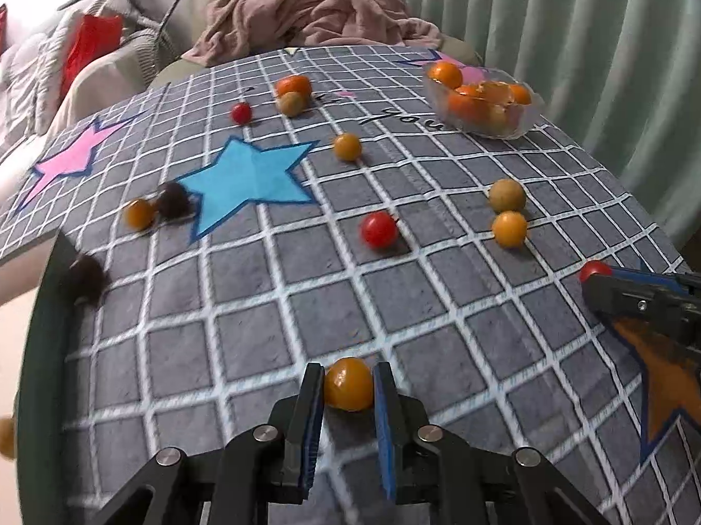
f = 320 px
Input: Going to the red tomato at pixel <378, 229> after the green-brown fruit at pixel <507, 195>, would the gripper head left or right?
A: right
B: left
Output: B
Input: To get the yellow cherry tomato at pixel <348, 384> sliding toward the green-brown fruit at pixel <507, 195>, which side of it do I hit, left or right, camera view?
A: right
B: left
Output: B
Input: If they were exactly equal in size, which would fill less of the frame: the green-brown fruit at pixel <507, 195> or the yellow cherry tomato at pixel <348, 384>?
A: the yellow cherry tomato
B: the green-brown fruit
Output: B
